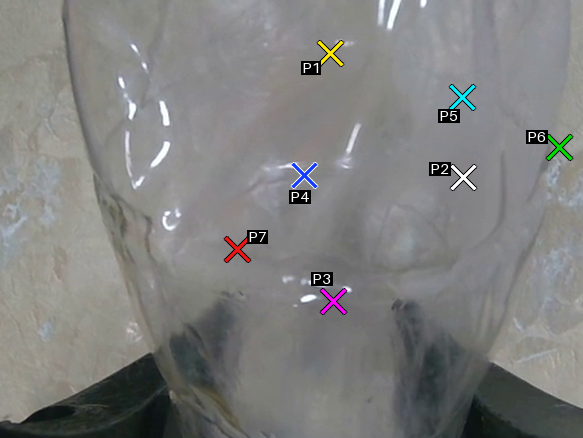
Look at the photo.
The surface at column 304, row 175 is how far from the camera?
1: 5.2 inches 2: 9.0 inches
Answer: 2
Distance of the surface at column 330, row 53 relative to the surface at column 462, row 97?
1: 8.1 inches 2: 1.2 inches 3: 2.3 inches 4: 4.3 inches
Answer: 3
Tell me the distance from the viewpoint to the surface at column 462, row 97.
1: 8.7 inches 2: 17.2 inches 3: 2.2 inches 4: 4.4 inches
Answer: 1
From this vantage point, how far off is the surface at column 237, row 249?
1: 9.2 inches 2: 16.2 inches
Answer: 1
